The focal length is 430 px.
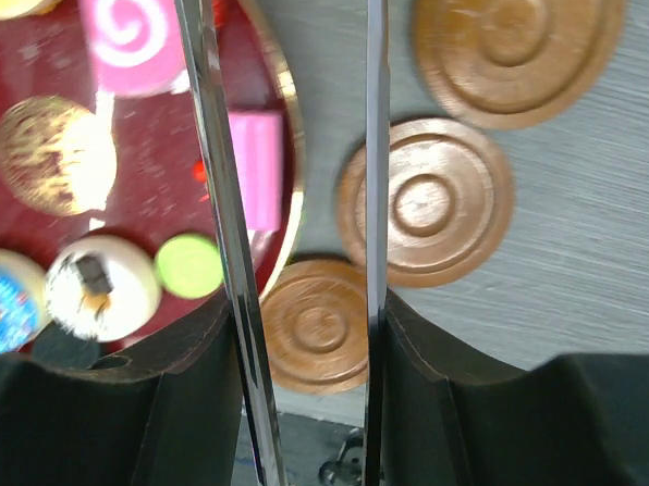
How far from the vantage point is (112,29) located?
0.20m

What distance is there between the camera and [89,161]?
253 millimetres

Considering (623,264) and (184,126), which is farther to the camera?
(623,264)

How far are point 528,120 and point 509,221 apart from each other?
61mm

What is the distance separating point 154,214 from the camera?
0.27 meters

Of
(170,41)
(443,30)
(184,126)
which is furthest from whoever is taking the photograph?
(184,126)

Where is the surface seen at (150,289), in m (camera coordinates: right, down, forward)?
(-0.109, 0.029, 0.264)

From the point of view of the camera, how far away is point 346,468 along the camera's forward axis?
0.35 metres

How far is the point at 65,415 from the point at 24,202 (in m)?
0.27

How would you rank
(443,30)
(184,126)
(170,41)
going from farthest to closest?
(184,126) > (443,30) > (170,41)

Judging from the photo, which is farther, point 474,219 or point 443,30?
point 474,219

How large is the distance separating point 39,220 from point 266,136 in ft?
0.53

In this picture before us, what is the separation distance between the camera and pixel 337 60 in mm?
238

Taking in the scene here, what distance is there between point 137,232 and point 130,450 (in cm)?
23.5

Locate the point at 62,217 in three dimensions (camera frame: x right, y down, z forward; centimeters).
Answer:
(-16.7, -1.6, 26.6)

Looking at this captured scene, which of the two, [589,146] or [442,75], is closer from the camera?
[442,75]

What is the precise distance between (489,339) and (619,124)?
163 millimetres

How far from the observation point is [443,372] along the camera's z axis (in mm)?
70

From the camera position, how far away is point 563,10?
0.733ft

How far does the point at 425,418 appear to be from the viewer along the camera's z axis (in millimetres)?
71

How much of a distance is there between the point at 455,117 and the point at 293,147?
0.311 feet

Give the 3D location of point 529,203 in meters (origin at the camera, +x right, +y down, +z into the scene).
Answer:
(0.131, -0.025, 0.272)

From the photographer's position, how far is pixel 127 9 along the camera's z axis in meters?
0.19
